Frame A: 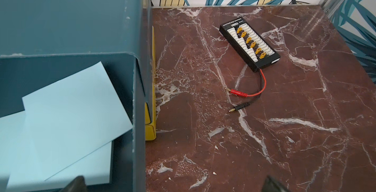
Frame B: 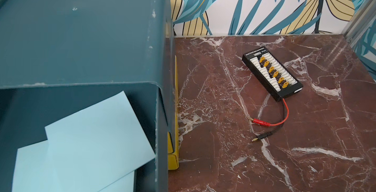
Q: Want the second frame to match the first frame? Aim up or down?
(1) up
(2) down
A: 2
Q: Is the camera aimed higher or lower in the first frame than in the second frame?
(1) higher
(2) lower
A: 2
